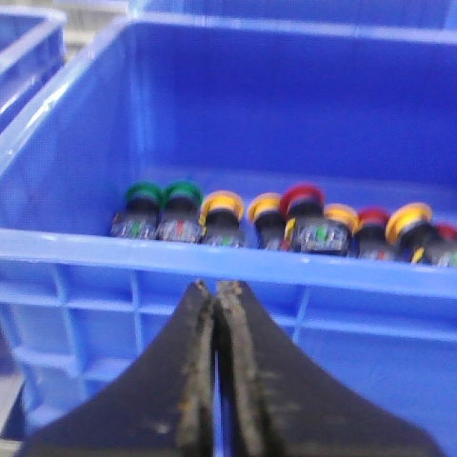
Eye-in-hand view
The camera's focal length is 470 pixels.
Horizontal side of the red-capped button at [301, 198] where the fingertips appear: left
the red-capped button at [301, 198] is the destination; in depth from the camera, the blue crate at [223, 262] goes farther
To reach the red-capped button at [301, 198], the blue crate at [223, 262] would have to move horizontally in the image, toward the right.
